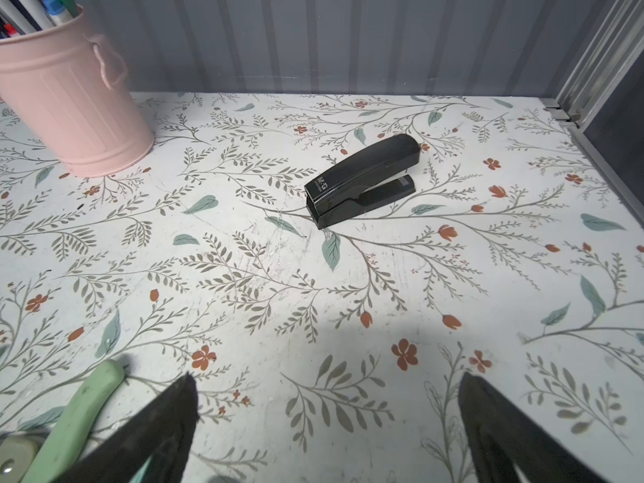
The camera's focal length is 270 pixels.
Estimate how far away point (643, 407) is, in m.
0.15
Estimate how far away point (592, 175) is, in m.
0.27
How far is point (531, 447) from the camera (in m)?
0.06
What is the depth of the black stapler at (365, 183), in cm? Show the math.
Real size ~ 5.0 cm
Endpoints: (353, 153), (376, 208)
Apparent size = sqrt((376 - 353)**2 + (208 - 153)**2) = 60 px
Distance from the camera = focal length * real size / apparent size = 270 * 5.0 / 60 = 22.5 cm
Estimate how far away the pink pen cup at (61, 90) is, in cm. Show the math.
Real size ~ 9.8 cm
Endpoints: (23, 121), (114, 49)
Apparent size = sqrt((114 - 23)**2 + (121 - 49)**2) = 116 px
Distance from the camera = focal length * real size / apparent size = 270 * 9.8 / 116 = 22.8 cm
